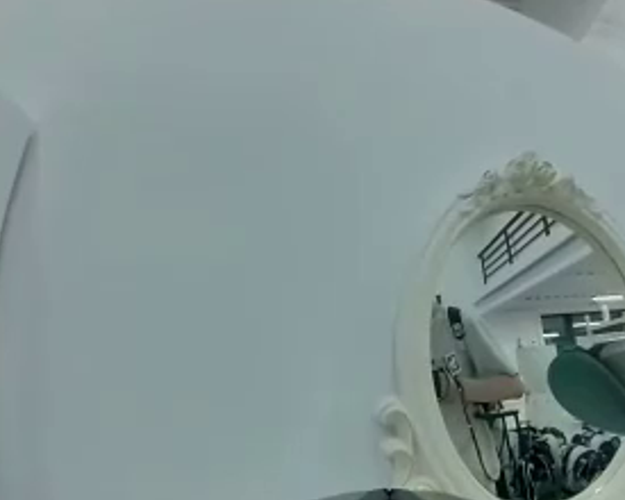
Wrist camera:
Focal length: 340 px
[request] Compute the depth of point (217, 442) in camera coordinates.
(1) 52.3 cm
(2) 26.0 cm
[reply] 1
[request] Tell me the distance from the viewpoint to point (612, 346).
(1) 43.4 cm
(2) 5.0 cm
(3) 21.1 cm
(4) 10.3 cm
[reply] 4
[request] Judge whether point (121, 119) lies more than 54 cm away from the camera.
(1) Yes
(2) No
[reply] 1
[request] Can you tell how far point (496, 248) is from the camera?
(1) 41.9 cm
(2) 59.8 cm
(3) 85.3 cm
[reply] 2
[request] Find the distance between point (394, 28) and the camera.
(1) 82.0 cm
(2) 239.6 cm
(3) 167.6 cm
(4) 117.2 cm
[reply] 1
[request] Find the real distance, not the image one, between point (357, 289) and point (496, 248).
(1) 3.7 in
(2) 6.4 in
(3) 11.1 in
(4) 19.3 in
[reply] 3
